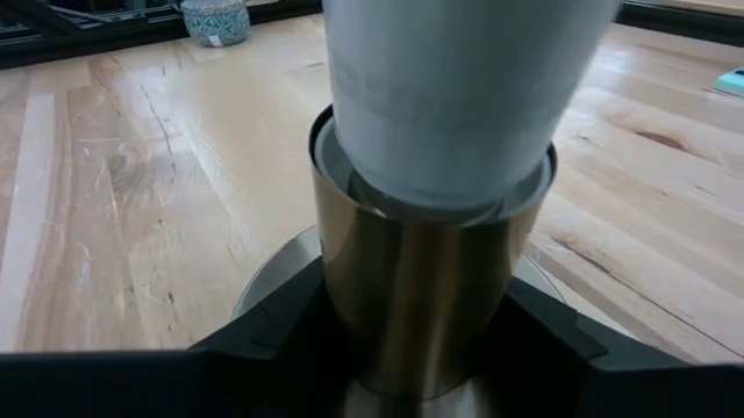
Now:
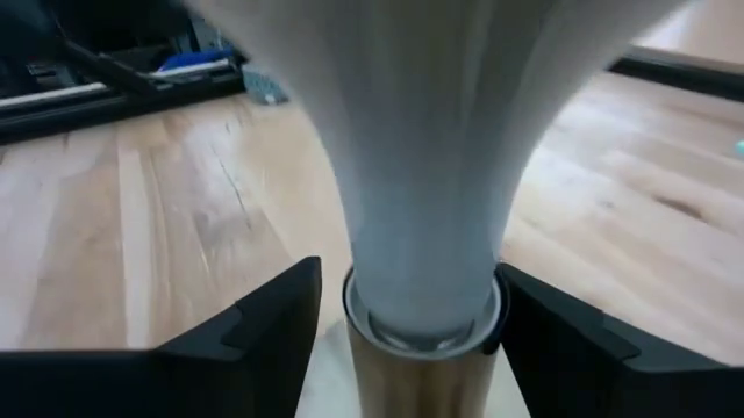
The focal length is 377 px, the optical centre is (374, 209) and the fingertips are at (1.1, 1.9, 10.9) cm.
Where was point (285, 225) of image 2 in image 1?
[219, 169]
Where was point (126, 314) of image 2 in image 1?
[0, 266]
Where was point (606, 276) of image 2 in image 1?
[581, 210]
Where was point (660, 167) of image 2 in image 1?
[640, 103]
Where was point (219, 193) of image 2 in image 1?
[143, 135]
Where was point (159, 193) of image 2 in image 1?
[71, 136]
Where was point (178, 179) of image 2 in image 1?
[96, 122]
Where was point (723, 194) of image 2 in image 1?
[705, 126]
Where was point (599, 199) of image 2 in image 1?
[574, 134]
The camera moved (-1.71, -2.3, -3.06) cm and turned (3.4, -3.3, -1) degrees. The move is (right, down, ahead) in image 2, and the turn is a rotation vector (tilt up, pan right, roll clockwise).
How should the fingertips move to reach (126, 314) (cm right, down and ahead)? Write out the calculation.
In image 1: (0, 266)
Lens distortion: small
With the camera's turn undone = (0, 266) rotated by (-3.4, 3.3, 1) degrees = (36, 279)
Parallax in x = 36 - 126 = -90 px
Pixels from centre = 36 - 374 = -338 px
Depth = (focal length · move right - pixels from centre · move ahead) / parallax = (377 · (-1.71) - (-338) · (-3.06)) / (-90) = (-644.67 - 1034.28) / (-90) = -1678.95 / (-90) = 18.7 cm
Right of the camera ≈ -12.5 cm
Down from the camera ≈ 5.3 cm
Offset = (right, down, depth) - fingertips = (-12.5, 5.3, 18.7) - (1.1, 1.9, 10.9) = (-13.6, 3.4, 7.8) cm
Would the fingertips close on that exact spot? no
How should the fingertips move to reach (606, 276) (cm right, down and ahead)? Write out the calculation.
In image 1: (581, 210)
Lens distortion: small
With the camera's turn undone = (581, 210) rotated by (-3.4, 3.3, 1) degrees = (610, 237)
Parallax in y = 237 - 276 = -39 px
Pixels from centre = 237 - 209 = 28 px
Depth = (focal length · move down - pixels from centre · move ahead) / parallax = (377 · (-2.3) - 28 · (-3.06)) / (-39) = (-867.1 - (-85.68)) / (-39) = -781.42 / (-39) = 20.0 cm
Right of the camera ≈ 12.5 cm
Down from the camera ≈ 3.6 cm
Offset = (right, down, depth) - fingertips = (12.5, 3.6, 20.0) - (1.1, 1.9, 10.9) = (11.4, 1.7, 9.1) cm
Would the fingertips close on that exact spot? no
